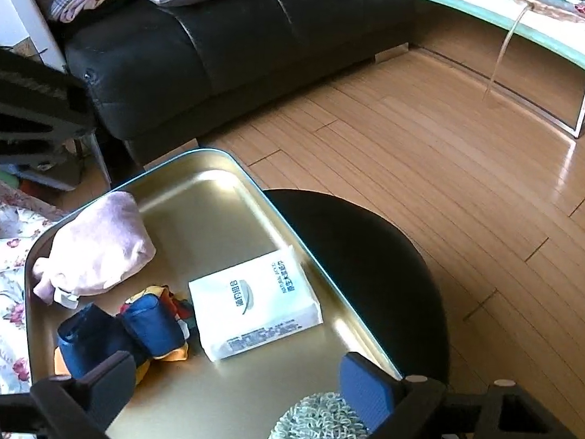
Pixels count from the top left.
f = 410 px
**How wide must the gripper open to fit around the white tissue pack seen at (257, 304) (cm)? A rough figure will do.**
around 7 cm

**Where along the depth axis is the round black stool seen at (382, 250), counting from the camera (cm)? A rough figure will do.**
around 36 cm

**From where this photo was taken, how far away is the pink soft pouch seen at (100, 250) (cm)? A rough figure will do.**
around 27 cm

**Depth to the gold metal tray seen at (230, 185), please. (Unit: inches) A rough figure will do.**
around 13 in

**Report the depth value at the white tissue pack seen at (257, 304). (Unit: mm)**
around 234 mm

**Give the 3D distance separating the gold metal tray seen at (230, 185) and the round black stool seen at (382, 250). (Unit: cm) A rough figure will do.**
around 15 cm

